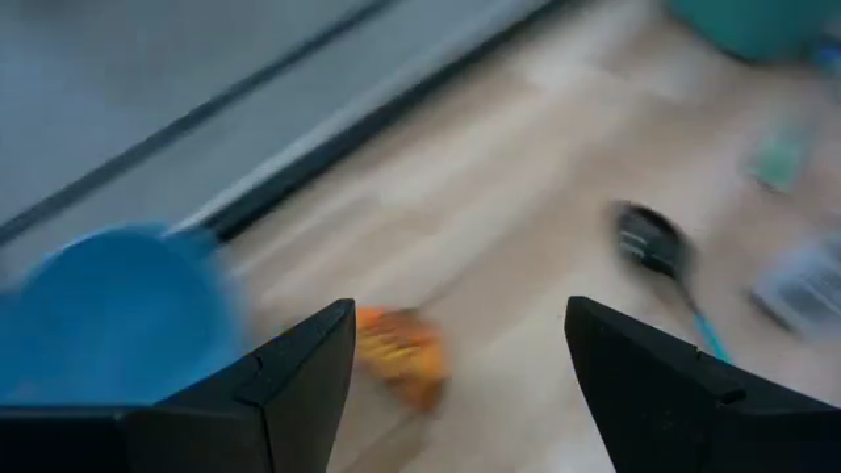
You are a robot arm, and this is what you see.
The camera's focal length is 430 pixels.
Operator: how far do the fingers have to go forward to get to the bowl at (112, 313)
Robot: 15.0 centimeters.
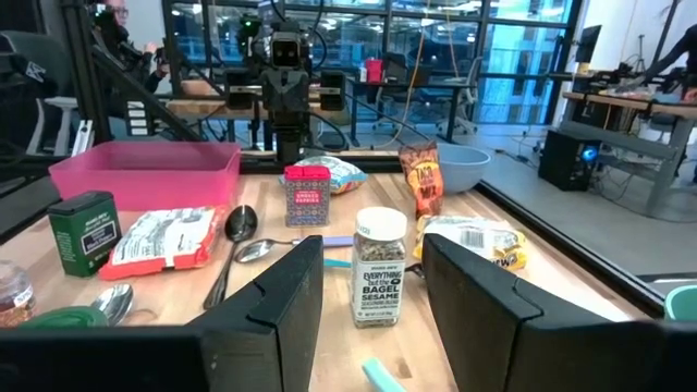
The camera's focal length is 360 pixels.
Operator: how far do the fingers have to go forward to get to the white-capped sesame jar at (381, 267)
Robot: 17.3 centimeters.
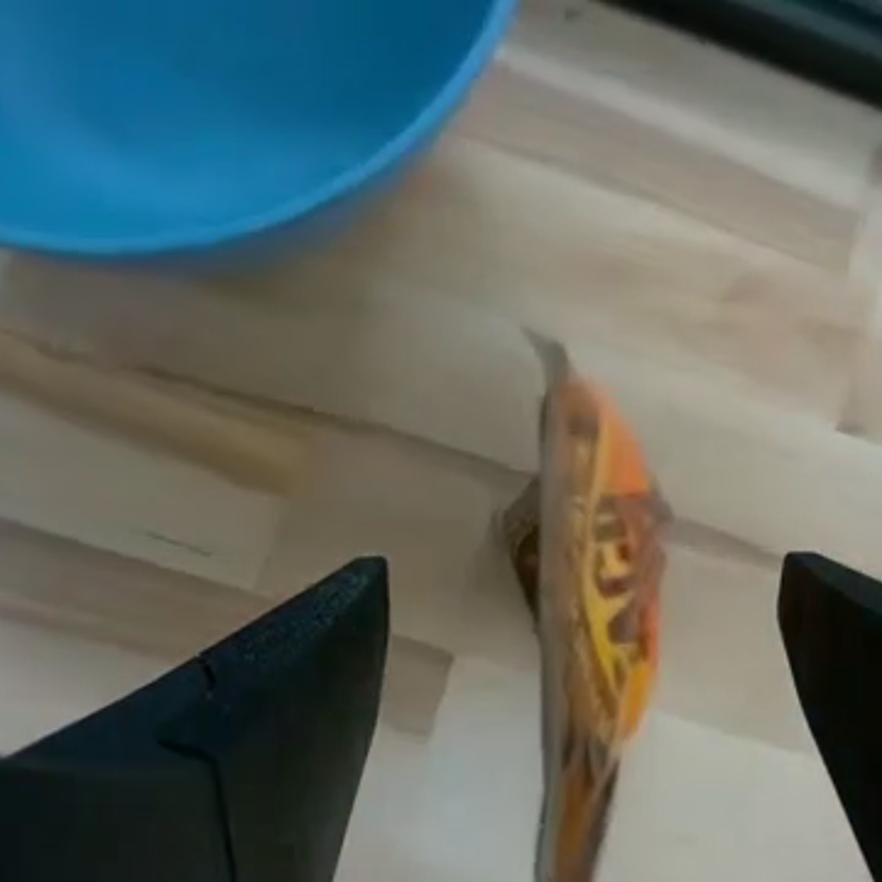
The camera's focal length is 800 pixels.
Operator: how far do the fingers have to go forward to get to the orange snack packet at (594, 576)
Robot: 0.8 centimeters.
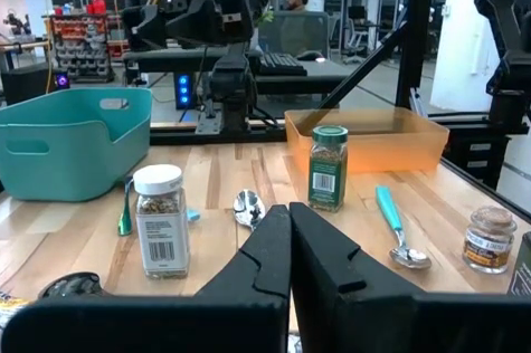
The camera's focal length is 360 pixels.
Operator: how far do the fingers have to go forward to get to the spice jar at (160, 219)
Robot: 19.9 centimeters.
